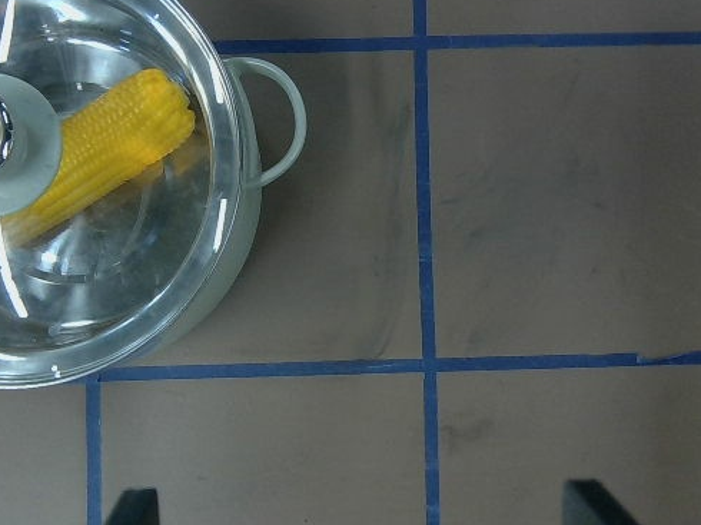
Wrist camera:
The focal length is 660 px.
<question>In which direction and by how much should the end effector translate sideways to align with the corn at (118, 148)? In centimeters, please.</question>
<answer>Just about 12.4 centimeters left.</answer>
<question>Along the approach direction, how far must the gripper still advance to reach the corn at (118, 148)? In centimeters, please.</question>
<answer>24.1 centimeters more.</answer>
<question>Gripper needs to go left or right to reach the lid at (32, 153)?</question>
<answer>Should be left.</answer>
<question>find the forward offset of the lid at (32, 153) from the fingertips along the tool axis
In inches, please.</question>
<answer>That'd be 6.3 inches.</answer>
